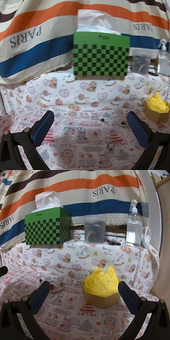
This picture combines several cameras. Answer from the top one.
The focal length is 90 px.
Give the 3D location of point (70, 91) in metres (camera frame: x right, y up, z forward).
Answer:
(-0.048, -0.022, 0.290)

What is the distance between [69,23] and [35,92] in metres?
0.28

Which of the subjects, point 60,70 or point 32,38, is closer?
point 32,38

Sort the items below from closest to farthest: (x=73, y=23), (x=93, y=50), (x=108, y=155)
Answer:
(x=108, y=155), (x=93, y=50), (x=73, y=23)

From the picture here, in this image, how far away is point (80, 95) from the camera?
295mm

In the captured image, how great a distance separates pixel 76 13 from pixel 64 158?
0.43 m

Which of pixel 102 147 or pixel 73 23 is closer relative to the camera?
pixel 102 147

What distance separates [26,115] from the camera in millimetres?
259

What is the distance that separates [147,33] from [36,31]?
47.7cm

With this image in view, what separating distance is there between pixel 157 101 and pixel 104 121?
0.25 meters

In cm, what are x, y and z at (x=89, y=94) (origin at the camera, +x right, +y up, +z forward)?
(1.7, -3.5, 29.6)

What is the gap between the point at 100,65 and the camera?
248 millimetres

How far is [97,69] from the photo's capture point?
0.25m

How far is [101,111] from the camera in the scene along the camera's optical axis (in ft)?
1.01

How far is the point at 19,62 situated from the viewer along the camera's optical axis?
22.7 cm

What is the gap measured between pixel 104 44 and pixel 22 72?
28.8 centimetres

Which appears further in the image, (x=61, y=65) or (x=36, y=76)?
(x=61, y=65)

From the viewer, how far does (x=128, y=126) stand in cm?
21.9

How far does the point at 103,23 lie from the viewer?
264 mm

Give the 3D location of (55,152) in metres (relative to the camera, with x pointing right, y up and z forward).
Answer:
(-0.068, -0.149, 0.140)

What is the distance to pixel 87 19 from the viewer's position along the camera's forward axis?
0.25 metres

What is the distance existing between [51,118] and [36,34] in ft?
0.90

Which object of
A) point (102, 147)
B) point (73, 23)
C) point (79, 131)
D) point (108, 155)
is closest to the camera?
point (108, 155)
